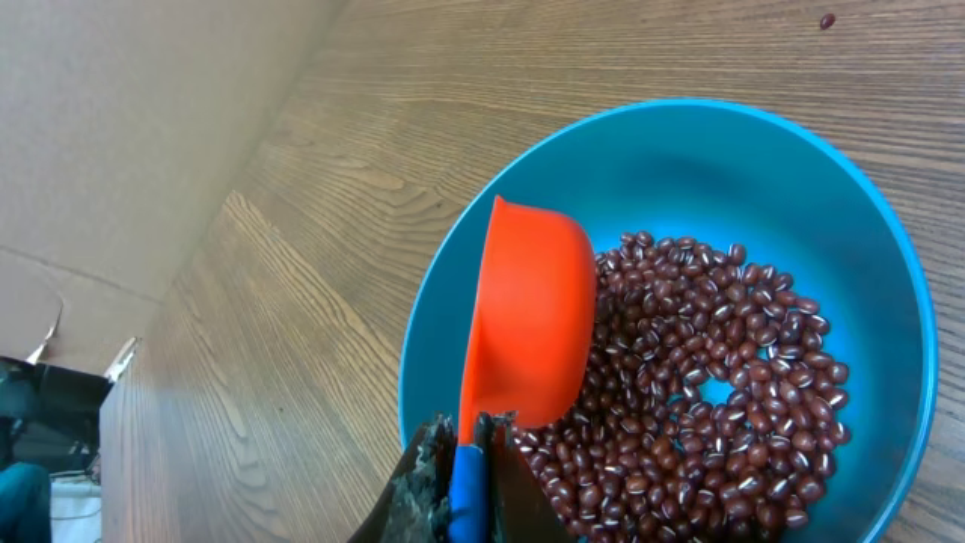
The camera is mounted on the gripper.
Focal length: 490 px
If the only one of the blue handle at x=471, y=480 and the orange scoop at x=531, y=331 left unmoved is the one nearest the lens, is the blue handle at x=471, y=480 left unmoved? yes
Ranking the objects by how close they appear to the image's bottom edge, closest first, does the orange scoop at x=531, y=331 rank above the blue handle at x=471, y=480? no
Using a camera frame where z increases straight out from the lens, is the z value of the blue handle at x=471, y=480 larger than that of the orange scoop at x=531, y=331? no
